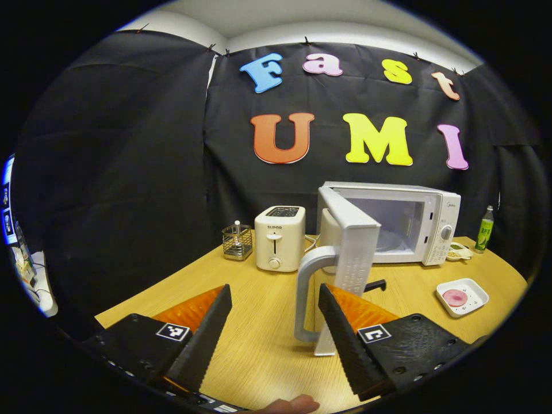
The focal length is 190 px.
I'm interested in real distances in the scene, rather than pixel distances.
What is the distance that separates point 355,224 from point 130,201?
0.76 meters

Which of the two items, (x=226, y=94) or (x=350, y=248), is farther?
(x=226, y=94)

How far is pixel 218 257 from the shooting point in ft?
1.66

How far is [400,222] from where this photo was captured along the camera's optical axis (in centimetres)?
50.9

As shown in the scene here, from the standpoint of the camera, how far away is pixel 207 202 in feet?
2.86

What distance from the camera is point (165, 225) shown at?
0.70 metres

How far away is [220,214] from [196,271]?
51.5cm

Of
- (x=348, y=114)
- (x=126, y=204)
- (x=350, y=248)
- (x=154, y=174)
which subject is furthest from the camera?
(x=348, y=114)

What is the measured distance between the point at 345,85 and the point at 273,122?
1.494 feet

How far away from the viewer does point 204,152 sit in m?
0.84

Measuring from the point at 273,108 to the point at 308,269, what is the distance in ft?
2.93

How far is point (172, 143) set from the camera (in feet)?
2.23

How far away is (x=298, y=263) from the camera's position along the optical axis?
17.03 inches

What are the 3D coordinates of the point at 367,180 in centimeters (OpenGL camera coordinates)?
(41.4, 13.7, -75.8)

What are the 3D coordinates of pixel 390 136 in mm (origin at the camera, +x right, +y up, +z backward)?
(540, 386, -694)

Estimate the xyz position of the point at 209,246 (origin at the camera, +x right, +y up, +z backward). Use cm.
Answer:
(-34.5, -23.0, -88.9)

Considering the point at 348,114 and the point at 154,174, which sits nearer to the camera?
the point at 154,174

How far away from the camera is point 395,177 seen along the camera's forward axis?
714 millimetres

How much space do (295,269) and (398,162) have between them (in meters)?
0.73

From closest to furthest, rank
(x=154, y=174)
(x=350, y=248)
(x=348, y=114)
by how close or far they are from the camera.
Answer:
1. (x=350, y=248)
2. (x=154, y=174)
3. (x=348, y=114)

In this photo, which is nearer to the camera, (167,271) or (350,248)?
(350,248)

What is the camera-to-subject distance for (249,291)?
35.2cm

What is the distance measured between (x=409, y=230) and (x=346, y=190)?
0.28m
